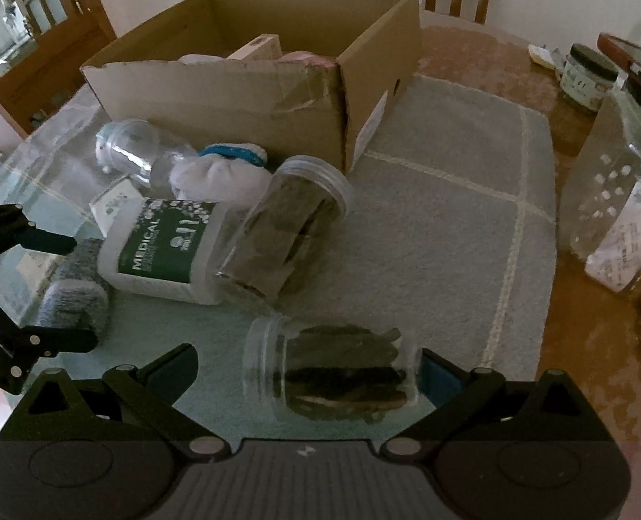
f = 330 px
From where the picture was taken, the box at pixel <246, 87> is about 186 millimeters away.
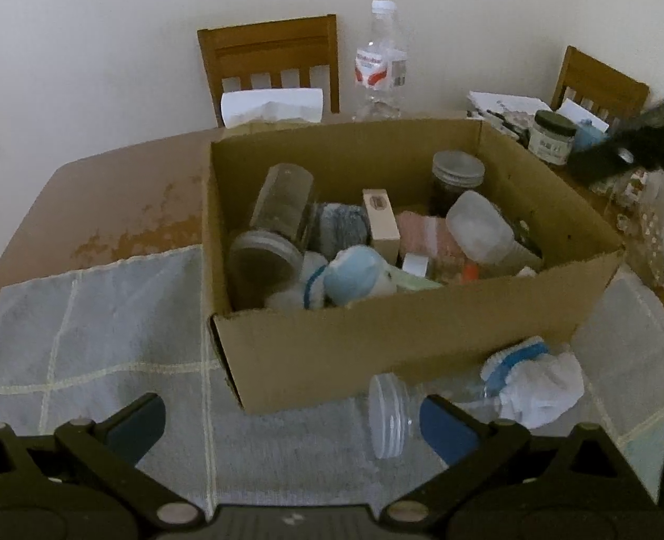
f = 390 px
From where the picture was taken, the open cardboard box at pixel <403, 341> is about 219 millimeters away.
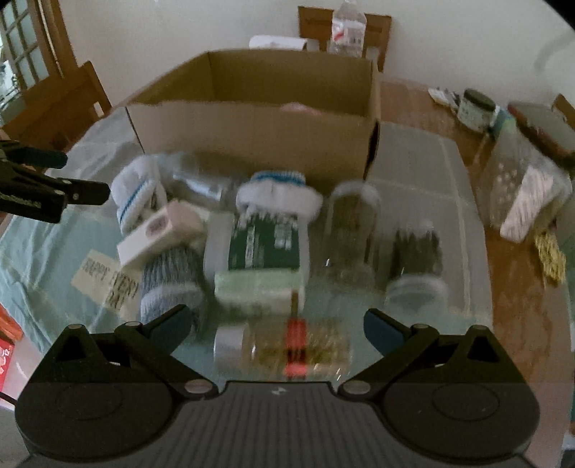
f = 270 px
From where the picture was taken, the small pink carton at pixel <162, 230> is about 202 millimeters away.
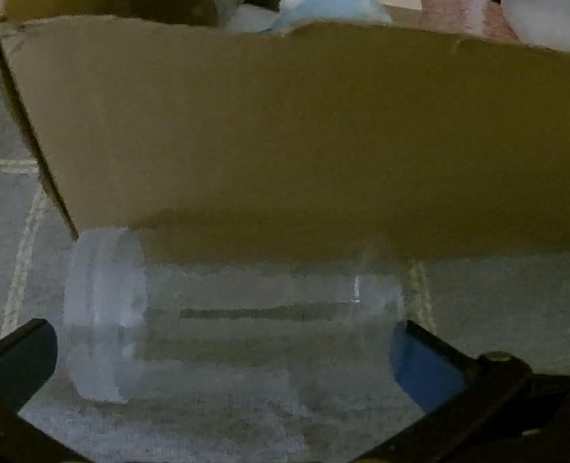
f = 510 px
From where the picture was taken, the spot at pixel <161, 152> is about 130 millimeters away.
